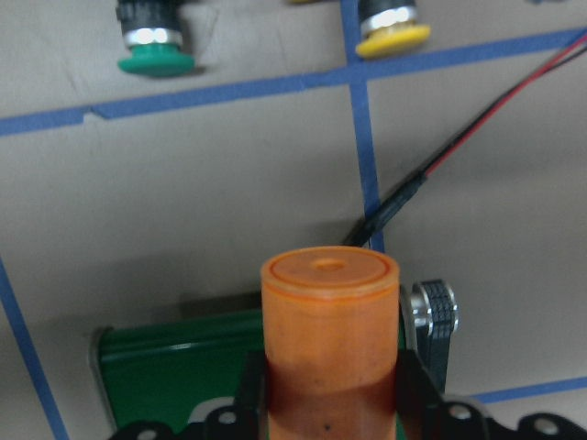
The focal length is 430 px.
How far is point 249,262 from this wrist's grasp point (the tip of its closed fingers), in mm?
126

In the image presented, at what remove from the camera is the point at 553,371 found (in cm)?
30.7

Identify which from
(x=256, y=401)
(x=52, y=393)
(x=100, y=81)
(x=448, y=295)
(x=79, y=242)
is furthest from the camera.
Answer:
(x=52, y=393)

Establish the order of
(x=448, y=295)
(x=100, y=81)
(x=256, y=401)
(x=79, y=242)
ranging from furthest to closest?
(x=79, y=242)
(x=100, y=81)
(x=448, y=295)
(x=256, y=401)

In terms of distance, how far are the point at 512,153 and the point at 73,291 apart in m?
0.291

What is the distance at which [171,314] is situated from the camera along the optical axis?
0.282 meters

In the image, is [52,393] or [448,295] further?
[52,393]

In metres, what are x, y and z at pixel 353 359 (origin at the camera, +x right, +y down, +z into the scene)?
(0.018, 0.042, 0.130)

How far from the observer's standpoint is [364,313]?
0.419ft

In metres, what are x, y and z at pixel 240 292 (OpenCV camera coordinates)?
(-0.036, 0.047, 0.279)

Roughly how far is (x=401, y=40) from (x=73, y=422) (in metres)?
0.326

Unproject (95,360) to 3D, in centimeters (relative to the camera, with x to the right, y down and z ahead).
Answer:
(-9.8, 6.8, 20.7)

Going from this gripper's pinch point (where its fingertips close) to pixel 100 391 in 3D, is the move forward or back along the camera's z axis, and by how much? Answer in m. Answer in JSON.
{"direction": "forward", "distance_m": 0.051}

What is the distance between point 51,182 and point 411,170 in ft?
0.715

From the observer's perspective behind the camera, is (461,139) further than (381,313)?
Yes

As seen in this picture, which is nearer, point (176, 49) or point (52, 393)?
point (176, 49)

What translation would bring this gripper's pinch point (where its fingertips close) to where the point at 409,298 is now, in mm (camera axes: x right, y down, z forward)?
(44, -19, 51)

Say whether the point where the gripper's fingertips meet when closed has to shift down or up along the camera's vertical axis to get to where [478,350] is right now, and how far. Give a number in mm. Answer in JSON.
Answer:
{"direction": "down", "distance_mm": 34}

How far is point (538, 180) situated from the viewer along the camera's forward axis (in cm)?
26.7

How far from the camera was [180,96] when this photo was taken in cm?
24.6

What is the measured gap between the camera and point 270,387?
14.4cm

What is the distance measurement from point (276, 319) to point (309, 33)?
173mm

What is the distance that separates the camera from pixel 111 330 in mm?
220

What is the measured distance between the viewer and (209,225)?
267mm

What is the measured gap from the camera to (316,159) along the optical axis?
258 mm

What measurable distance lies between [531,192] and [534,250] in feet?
0.131

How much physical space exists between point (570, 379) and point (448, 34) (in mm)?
258
